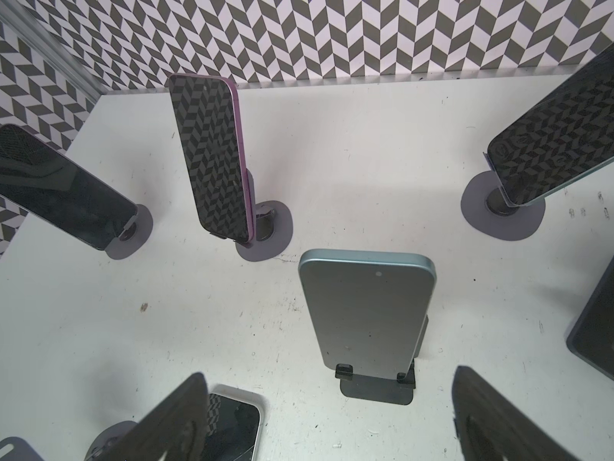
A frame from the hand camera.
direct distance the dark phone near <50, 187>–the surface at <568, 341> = 56.6cm
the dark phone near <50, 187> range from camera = 31.7cm
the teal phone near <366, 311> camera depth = 15.3cm
